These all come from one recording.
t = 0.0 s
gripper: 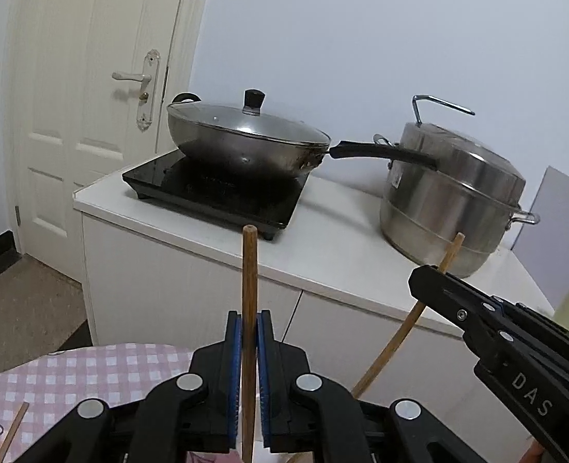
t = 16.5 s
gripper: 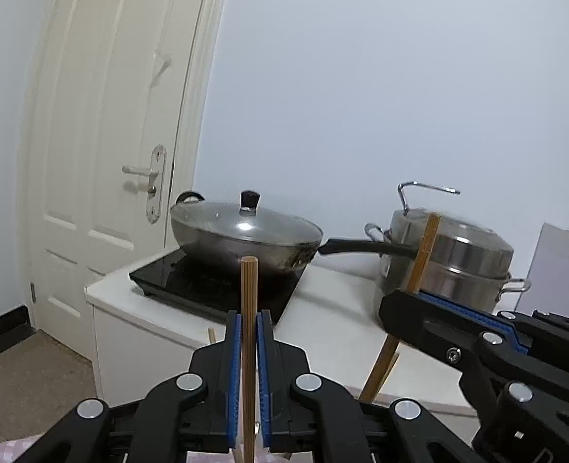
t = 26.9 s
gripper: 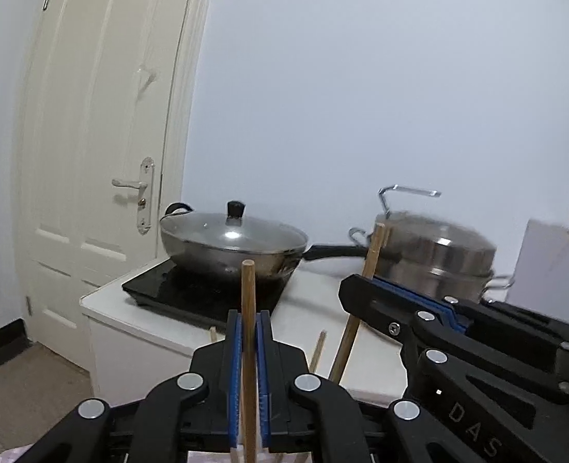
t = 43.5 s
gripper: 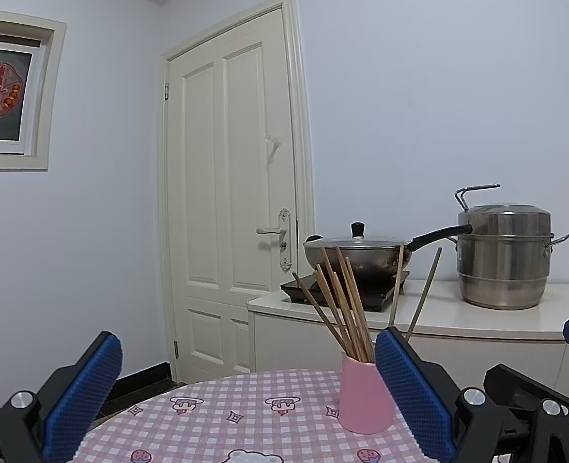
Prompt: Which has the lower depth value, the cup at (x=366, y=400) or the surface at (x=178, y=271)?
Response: The cup at (x=366, y=400)

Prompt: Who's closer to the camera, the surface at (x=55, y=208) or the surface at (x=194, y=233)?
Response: The surface at (x=55, y=208)

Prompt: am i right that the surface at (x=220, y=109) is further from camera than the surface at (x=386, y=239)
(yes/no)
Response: Yes

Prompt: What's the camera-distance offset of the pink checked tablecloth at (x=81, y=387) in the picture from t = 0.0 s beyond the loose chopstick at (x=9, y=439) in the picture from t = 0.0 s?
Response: About 9.0 centimetres

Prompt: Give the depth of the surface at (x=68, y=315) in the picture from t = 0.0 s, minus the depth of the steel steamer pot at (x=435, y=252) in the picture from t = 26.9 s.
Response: 55.9 centimetres

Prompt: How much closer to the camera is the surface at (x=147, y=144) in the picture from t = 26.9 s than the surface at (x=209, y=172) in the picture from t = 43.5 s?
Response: 59.8 centimetres

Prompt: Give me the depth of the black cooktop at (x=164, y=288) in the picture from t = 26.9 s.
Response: About 56.6 centimetres

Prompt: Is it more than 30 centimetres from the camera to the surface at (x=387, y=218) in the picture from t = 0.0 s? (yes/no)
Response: Yes

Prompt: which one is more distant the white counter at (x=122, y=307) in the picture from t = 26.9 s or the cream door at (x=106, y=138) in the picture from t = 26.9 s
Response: The cream door

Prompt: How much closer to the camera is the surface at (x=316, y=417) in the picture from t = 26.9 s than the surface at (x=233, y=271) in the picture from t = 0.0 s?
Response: 37.6 centimetres

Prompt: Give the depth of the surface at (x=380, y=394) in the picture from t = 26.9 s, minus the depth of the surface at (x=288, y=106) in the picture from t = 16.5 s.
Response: -41.5 centimetres

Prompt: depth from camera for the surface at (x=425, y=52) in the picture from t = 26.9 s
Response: About 75.5 centimetres

